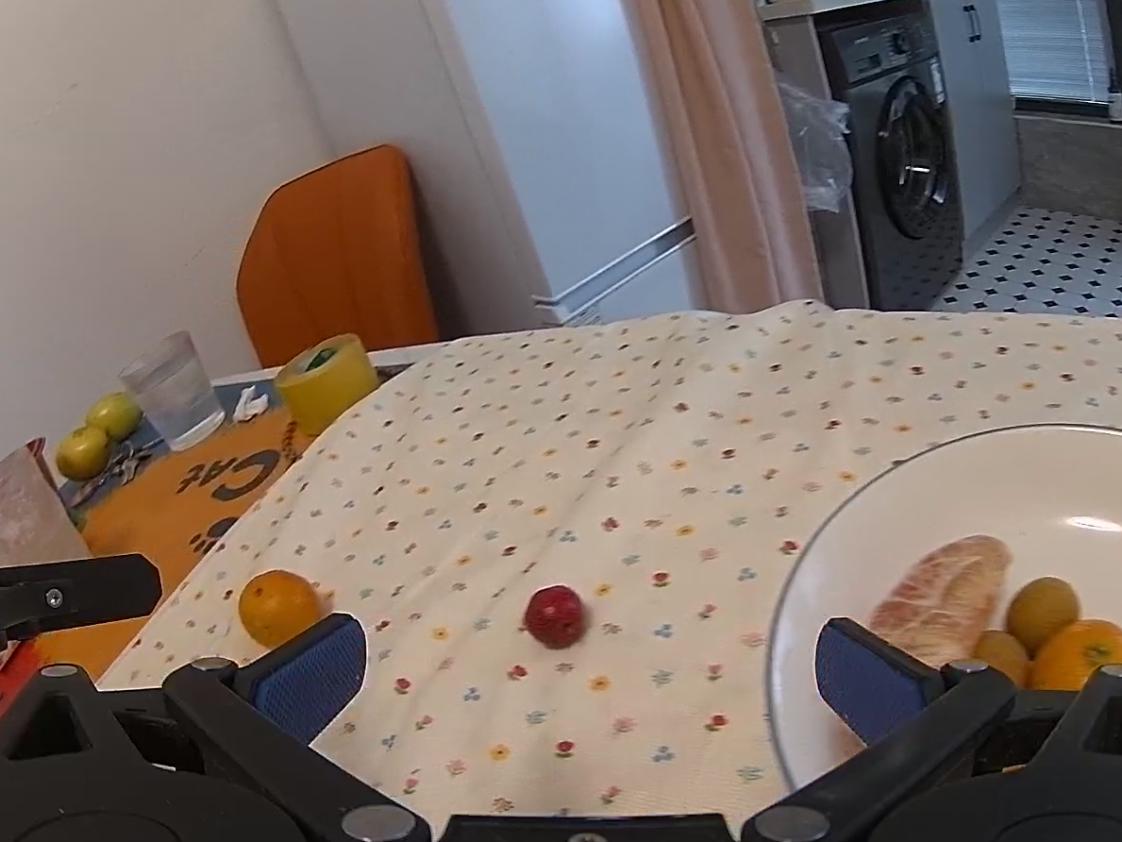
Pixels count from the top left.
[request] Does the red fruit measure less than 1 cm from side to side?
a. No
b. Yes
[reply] a
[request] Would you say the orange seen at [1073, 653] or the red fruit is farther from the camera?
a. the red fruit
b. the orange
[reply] a
